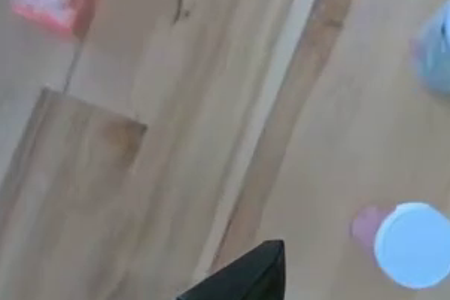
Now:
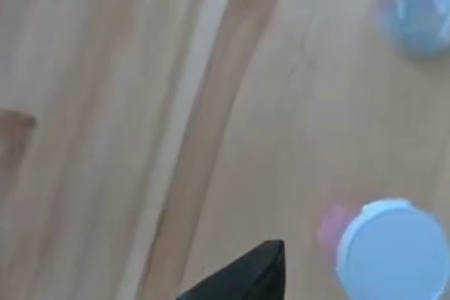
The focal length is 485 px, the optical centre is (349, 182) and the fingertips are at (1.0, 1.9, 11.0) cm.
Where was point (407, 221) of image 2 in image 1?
[427, 220]
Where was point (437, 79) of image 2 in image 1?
out of view
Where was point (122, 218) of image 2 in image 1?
[205, 207]
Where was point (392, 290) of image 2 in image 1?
[413, 268]
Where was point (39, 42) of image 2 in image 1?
[155, 68]
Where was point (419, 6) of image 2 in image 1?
[443, 60]
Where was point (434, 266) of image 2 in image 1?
[445, 253]
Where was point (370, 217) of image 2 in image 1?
[398, 215]
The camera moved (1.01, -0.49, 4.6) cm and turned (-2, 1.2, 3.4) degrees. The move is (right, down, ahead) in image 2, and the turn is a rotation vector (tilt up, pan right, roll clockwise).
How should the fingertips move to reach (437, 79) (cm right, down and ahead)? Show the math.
Same point in image 1: out of view, so can't triangulate
Depth: about 17.8 cm
Right of the camera = (x - centre x) * depth / focal length = (437 - 349) * 17.8 / 485 = 3.2 cm
Down from the camera = (y - centre y) * depth / focal length = (79 - 182) * 17.8 / 485 = -3.8 cm
From the fingertips = (right, down, depth) - fingertips = (3.2, -3.8, 17.8) - (1.0, 1.9, 11.0) = (2.2, -5.7, 6.8) cm
Would the fingertips close on that exact spot? no
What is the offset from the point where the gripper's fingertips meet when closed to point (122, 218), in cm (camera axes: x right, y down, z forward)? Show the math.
Same point in image 1: (205, 207)
Lens distortion: small
Corrected for the turn = (205, 207) rotated by (2, -1.2, -3.4) degrees = (195, 199)
Parallax in x = 195 - 122 = 73 px
Pixels from centre = 195 - 349 = -154 px
Depth = (focal length * move right - pixels from centre * move ahead) / parallax = (485 * 1.01 - (-154) * 4.6) / 73 = (489.85 - (-708.4)) / 73 = 1198.25 / 73 = 16.4 cm
Right of the camera = (x - centre x) * depth / focal length = (122 - 349) * 16.4 / 485 = -7.7 cm
Down from the camera = (y - centre y) * depth / focal length = (218 - 182) * 16.4 / 485 = 1.2 cm
From the fingertips = (right, down, depth) - fingertips = (-7.7, 1.2, 16.4) - (1.0, 1.9, 11.0) = (-8.7, -0.7, 5.4) cm
Would the fingertips close on that exact spot? no
